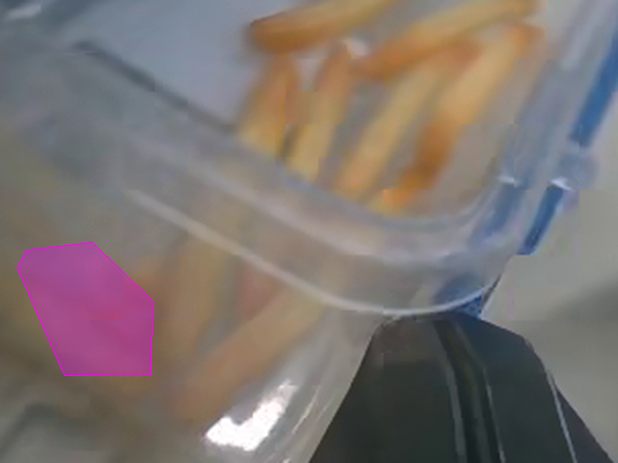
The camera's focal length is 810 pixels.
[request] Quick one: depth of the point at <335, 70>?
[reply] It's 183 millimetres away.
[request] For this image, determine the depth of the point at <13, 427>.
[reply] It's about 114 millimetres away.
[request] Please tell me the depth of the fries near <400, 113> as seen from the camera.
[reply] Roughly 175 millimetres from the viewpoint.
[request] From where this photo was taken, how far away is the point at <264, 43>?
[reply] Roughly 191 millimetres from the viewpoint.
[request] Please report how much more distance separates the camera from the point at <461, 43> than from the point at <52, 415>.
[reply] Roughly 76 millimetres.
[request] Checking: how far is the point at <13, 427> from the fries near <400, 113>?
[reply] Best guess: 101 millimetres.
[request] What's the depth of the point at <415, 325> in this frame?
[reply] I'd say 83 millimetres.
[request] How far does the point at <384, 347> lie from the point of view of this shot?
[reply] About 80 millimetres from the camera.
